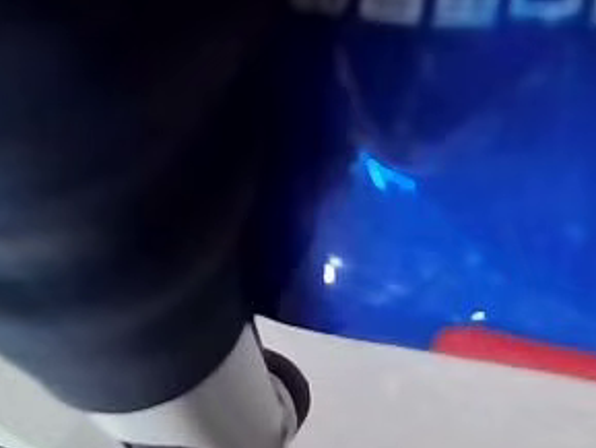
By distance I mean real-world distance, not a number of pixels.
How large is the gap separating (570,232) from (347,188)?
2.8 cm

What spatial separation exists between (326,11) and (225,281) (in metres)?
0.04

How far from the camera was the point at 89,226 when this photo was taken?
0.07m

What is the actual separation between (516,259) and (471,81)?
0.02 metres

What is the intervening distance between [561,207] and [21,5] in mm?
59

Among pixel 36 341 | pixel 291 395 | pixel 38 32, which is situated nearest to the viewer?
pixel 38 32

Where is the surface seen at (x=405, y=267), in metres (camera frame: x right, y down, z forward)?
(0.015, 0.006, 0.086)

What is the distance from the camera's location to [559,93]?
7.0cm

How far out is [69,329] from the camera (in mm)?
78

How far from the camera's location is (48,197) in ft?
0.21

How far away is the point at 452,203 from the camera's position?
79mm

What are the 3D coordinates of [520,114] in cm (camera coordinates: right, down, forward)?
(2.5, -1.2, 7.2)

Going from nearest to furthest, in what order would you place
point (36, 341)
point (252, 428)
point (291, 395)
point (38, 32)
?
point (38, 32)
point (36, 341)
point (252, 428)
point (291, 395)

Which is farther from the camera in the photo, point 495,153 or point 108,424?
point 108,424

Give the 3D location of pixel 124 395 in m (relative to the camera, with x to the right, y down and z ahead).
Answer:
(-0.026, 0.025, 0.091)

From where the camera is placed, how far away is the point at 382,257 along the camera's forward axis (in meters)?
0.09

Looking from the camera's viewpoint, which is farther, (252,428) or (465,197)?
(252,428)

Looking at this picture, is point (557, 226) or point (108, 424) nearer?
point (557, 226)

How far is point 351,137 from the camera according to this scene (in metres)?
0.08

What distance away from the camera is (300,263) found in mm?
91

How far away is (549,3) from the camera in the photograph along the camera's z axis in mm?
68

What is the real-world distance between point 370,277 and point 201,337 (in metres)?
0.03
